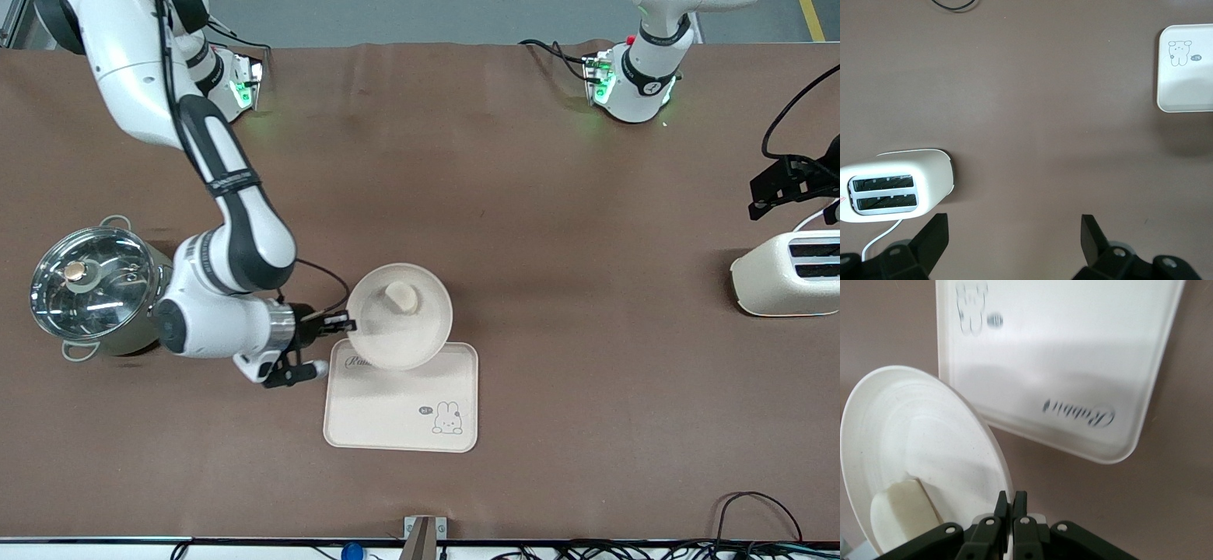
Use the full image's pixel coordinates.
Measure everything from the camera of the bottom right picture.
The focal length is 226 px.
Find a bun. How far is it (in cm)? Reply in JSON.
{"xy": [904, 510], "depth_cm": 18.8}
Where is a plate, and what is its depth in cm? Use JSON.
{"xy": [927, 431], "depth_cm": 19.5}
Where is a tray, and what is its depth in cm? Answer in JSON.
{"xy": [1073, 356], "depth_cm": 25.3}
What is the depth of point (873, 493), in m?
0.226
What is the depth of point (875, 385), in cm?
18.1
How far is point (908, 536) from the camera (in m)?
0.178
